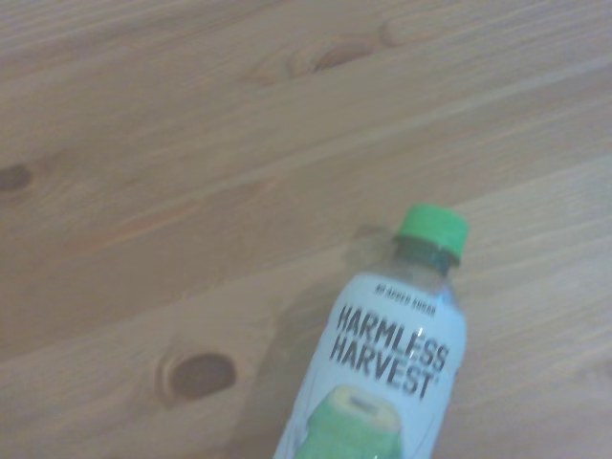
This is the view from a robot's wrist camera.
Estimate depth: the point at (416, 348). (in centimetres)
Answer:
approximately 22.2 cm
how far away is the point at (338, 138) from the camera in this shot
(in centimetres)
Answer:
approximately 30.9 cm
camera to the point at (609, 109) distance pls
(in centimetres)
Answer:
approximately 31.4 cm
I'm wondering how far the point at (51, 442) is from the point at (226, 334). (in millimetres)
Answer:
approximately 95 mm
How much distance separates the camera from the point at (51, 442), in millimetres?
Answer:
approximately 279 mm
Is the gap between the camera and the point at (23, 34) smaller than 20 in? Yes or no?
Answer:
yes
